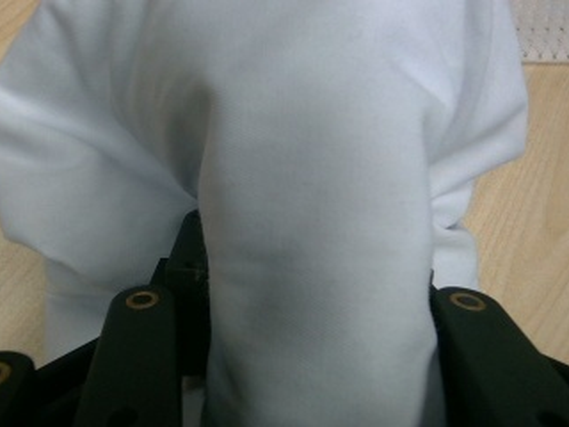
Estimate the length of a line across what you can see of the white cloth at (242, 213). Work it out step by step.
Physical size: about 13.2 cm
Edges: (0, 213), (463, 213)
Apparent size = 463 - 0 = 463 px
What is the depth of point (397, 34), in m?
0.064
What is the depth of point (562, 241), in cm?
14.3
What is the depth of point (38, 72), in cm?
9.9
